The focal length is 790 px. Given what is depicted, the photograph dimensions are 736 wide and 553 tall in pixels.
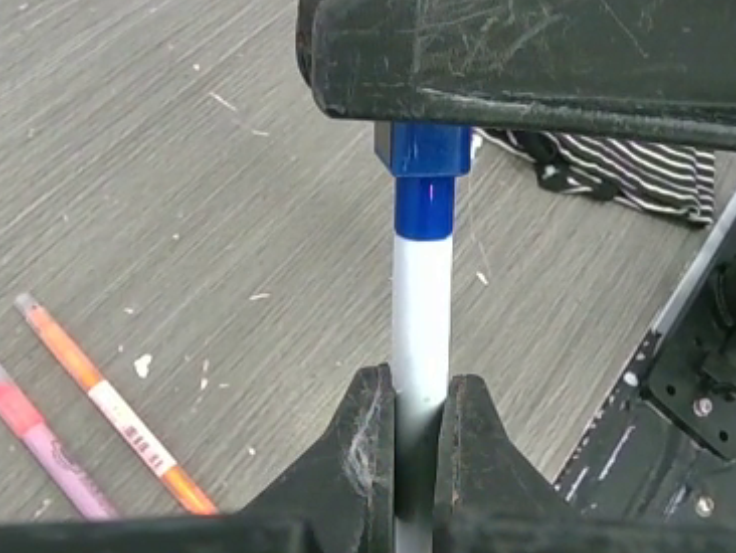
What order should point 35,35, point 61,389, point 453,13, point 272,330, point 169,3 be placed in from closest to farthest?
point 453,13 → point 61,389 → point 272,330 → point 35,35 → point 169,3

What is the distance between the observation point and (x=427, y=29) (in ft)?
0.31

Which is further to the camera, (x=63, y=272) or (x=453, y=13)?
(x=63, y=272)

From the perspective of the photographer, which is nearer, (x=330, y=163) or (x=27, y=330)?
(x=27, y=330)

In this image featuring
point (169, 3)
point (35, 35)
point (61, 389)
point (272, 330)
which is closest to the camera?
point (61, 389)

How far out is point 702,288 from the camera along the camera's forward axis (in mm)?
469

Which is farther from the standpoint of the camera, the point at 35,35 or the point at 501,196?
the point at 501,196

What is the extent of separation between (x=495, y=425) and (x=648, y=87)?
0.168 ft

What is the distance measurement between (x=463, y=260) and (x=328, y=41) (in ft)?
1.15

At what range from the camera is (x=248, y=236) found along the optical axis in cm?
40.7

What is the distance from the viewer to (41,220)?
380 mm

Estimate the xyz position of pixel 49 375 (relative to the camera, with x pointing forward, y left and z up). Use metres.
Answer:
(0.353, 0.139, -0.043)

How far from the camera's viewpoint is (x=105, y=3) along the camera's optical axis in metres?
0.44

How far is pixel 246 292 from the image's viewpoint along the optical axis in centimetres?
39.5

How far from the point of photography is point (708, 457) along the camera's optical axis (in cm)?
43.0

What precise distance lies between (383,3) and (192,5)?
15.56 inches

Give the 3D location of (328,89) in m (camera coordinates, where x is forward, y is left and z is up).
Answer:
(0.095, 0.005, 0.022)

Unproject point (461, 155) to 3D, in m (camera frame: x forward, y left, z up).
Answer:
(0.110, -0.013, 0.017)

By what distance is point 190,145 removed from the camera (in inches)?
16.47

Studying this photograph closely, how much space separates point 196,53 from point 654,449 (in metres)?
0.33

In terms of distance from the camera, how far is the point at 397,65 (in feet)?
0.31

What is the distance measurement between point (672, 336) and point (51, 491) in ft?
1.10

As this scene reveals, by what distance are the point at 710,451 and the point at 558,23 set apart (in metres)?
0.40
